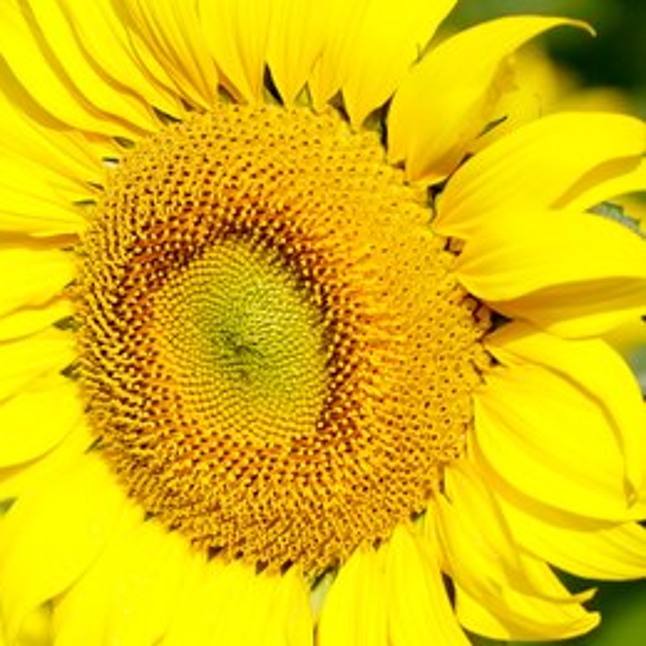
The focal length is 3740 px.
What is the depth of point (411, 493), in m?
0.66
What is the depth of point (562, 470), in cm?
63.5
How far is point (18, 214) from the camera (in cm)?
69.7
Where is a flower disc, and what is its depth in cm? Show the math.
Position in the image: (274, 336)
Edges: (209, 113), (334, 560)
Apparent span = sqrt((334 - 209)^2 + (560 - 113)^2) = 464 px
Actual span: about 8.6 cm
Distance from the camera = focal length * actual span / apparent span = 3740 * 8.6 / 464 = 69.3 cm
